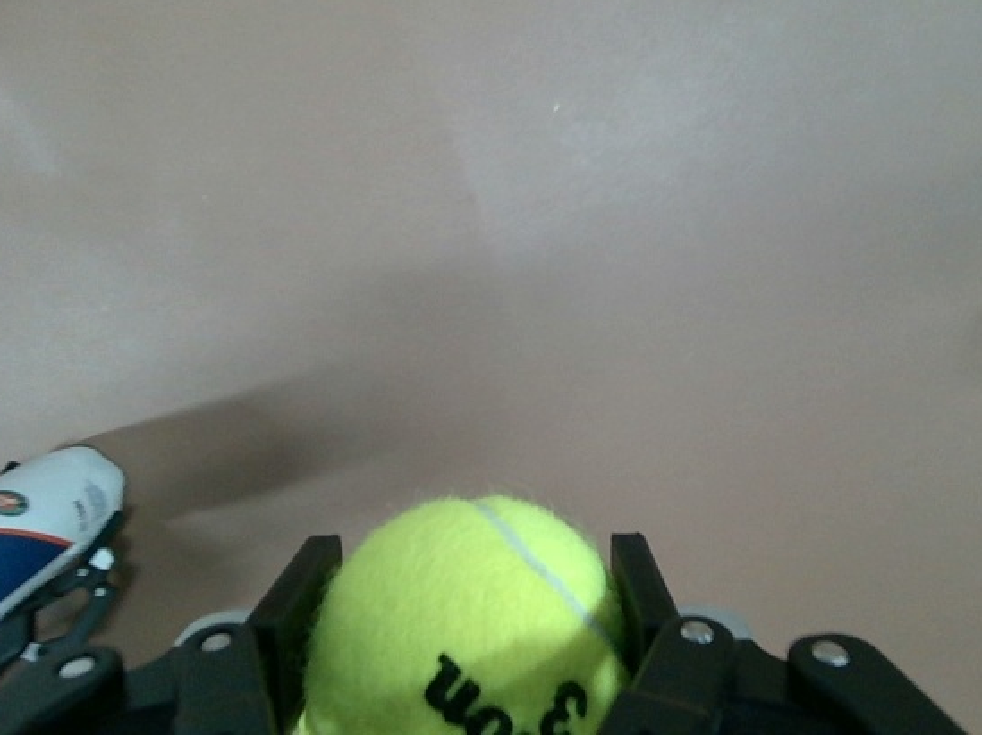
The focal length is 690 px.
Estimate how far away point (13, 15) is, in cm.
48.0
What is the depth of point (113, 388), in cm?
51.8
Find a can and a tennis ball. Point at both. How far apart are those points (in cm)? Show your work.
Can: at (22, 549), depth ~ 39.4 cm
Tennis ball: at (471, 628), depth ~ 11.4 cm
Difference in the image plane ~ 29.2 cm
Depth difference = 39.4 - 11.4 = 28.0 cm
Distance = sqrt(difference in the image plane**2 + depth difference**2) = sqrt(29.2**2 + 28.0**2) = 40.5 cm
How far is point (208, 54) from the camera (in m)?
0.488
